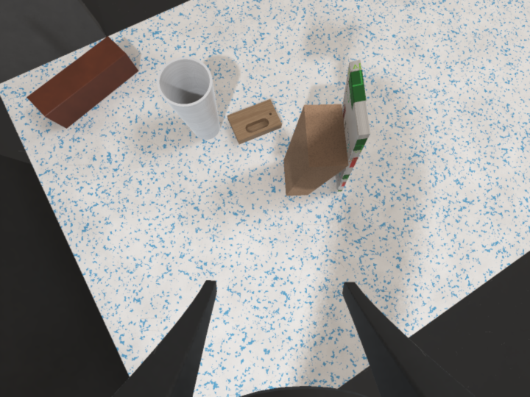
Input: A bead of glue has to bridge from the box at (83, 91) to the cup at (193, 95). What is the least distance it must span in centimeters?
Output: 13.3 centimetres
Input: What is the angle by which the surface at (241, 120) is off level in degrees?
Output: 0 degrees
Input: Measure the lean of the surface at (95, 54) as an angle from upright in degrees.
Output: 90 degrees
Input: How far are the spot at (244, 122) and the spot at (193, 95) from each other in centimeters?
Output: 8.6 centimetres
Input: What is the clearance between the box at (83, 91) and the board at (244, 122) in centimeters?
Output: 18.2 centimetres
